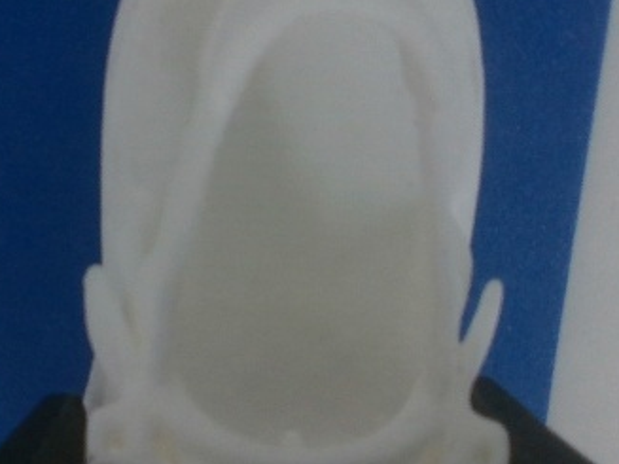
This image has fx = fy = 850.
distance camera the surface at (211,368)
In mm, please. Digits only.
129
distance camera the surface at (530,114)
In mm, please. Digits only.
140
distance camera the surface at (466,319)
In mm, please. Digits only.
151
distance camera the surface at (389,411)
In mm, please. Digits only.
132
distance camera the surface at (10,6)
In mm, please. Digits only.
131
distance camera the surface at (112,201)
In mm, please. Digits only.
134
